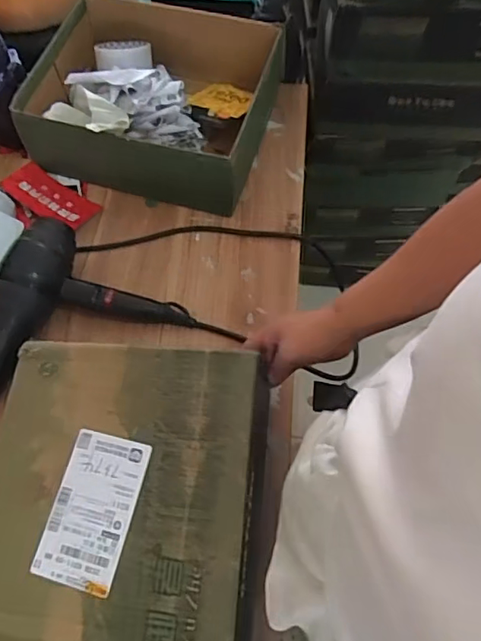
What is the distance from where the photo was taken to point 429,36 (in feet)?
2.615

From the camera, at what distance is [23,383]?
0.550 metres

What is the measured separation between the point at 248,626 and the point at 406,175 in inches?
34.62

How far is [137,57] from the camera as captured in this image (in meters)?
0.762

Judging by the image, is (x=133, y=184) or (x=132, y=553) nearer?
(x=132, y=553)

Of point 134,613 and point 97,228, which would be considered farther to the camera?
point 97,228

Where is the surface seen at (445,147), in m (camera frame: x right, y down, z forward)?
(0.385, -0.333, 1.046)

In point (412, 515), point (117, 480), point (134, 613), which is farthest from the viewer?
point (117, 480)

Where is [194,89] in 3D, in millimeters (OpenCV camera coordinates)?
(-78, -388, 880)

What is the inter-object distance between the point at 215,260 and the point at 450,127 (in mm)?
529

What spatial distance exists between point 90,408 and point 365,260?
1.022m

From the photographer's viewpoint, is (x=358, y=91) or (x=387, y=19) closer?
(x=387, y=19)

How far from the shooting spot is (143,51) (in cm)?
76.7

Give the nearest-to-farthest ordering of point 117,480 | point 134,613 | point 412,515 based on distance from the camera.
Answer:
point 412,515 < point 134,613 < point 117,480

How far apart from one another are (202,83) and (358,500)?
749 mm

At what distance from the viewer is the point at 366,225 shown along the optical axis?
128.7 centimetres

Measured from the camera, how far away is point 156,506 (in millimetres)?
491

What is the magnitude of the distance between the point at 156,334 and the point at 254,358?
217 millimetres

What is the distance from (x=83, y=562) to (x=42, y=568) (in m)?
0.038

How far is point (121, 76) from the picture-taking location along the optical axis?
732mm

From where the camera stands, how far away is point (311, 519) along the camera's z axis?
446 millimetres

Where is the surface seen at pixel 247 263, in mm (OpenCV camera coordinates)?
(7, -83, 754)

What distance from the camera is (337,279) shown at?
4.927 feet
